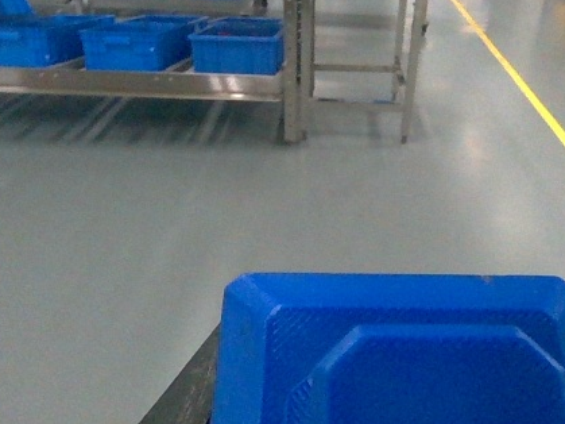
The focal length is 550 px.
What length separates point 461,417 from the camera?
6.1cm

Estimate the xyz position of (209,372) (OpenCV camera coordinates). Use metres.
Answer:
(-0.009, 0.021, 0.073)

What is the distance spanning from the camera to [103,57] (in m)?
2.20

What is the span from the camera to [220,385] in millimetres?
67

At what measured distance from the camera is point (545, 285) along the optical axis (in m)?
0.07

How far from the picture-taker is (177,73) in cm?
216.3

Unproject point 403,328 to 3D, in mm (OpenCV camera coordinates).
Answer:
(14, 14, 63)

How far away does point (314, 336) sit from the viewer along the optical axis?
0.209ft

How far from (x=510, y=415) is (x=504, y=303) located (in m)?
0.01

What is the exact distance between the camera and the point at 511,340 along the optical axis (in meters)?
0.06

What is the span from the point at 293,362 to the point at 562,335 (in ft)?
0.11

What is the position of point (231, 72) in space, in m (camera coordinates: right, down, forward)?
(-0.198, -0.549, 2.164)

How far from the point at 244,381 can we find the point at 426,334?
0.02 meters

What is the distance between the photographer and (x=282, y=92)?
2.21 metres

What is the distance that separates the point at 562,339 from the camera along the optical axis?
2.50 inches
